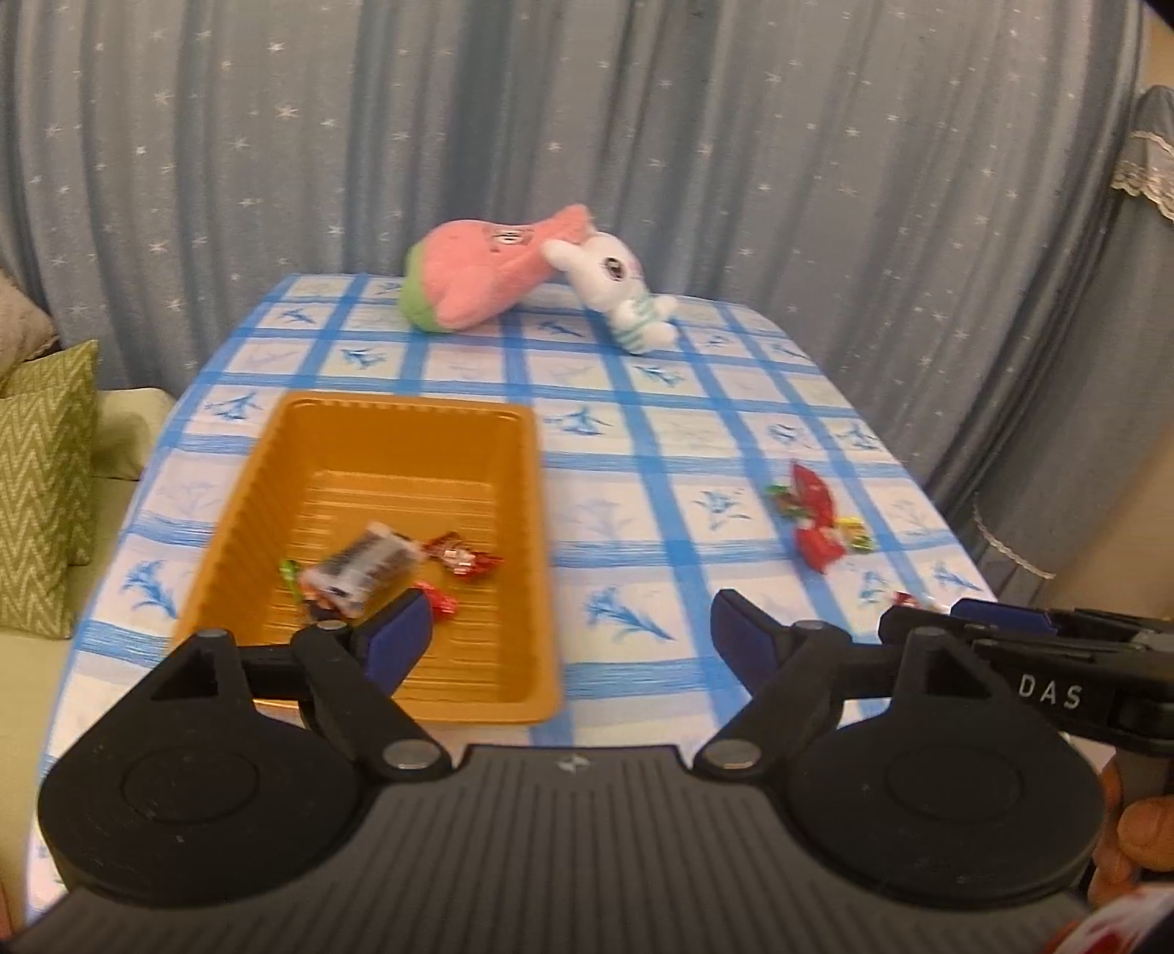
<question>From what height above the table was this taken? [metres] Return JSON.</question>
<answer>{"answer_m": 0.31}</answer>
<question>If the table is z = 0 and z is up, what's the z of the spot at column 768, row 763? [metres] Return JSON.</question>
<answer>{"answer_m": 0.25}</answer>
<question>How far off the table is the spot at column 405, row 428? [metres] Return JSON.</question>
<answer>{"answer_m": 0.04}</answer>
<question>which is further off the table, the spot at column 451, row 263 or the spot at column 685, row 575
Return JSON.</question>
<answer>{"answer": "spot at column 451, row 263"}</answer>
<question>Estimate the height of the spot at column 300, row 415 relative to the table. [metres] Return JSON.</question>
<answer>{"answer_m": 0.05}</answer>
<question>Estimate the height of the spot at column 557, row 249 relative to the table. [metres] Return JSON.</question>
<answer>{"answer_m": 0.12}</answer>
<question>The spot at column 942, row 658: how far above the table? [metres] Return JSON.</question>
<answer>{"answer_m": 0.25}</answer>
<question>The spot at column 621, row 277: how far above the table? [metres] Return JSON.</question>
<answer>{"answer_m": 0.10}</answer>
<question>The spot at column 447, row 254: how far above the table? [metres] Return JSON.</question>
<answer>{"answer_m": 0.10}</answer>
